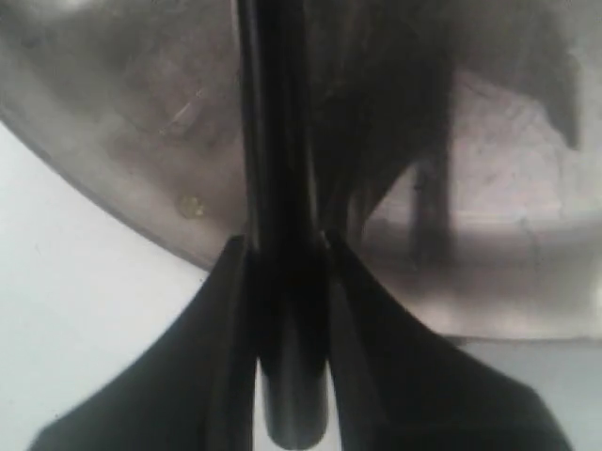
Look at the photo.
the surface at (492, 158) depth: 12 cm.
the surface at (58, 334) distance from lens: 15 cm.
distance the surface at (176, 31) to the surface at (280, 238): 6 cm.
